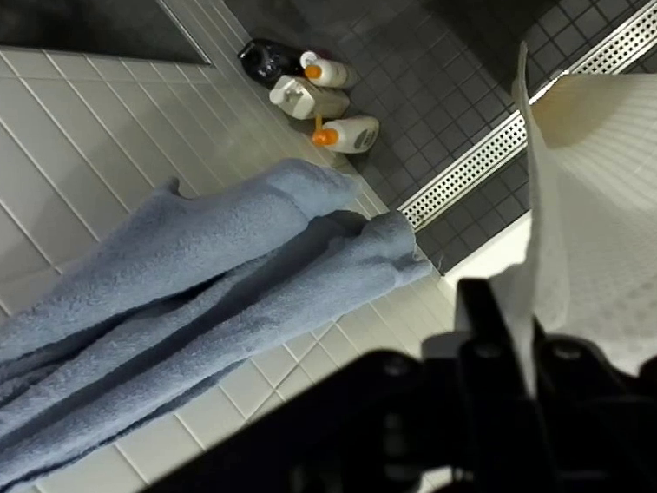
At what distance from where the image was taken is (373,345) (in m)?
1.021

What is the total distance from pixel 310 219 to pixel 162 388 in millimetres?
328

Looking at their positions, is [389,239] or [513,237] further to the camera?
[513,237]

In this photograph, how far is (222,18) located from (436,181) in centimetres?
61.5

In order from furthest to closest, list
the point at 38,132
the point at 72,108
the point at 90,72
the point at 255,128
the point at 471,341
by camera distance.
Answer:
the point at 255,128
the point at 90,72
the point at 72,108
the point at 38,132
the point at 471,341

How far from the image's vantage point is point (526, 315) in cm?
14.1

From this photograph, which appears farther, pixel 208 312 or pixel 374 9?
pixel 374 9

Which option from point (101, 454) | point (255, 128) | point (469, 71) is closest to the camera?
point (101, 454)

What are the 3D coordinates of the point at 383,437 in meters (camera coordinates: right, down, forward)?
(0.010, 0.035, 0.115)

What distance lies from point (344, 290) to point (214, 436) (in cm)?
19.6

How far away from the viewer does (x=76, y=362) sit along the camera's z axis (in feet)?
1.325

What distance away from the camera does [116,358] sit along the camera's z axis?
1.423 feet

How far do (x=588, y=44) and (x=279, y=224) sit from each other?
97.9 cm

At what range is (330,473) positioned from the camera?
0.098 meters

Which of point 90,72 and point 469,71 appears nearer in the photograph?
point 90,72

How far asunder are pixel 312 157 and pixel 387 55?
324 millimetres

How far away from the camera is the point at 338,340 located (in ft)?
3.081

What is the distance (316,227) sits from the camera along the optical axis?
2.633ft

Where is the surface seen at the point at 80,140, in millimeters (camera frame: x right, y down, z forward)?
(-289, -125, 773)

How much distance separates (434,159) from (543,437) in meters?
1.421

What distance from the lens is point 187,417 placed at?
0.625 m

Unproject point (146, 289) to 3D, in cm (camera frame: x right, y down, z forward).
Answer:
(-13.2, 3.2, 47.7)

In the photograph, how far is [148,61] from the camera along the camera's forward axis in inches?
41.32
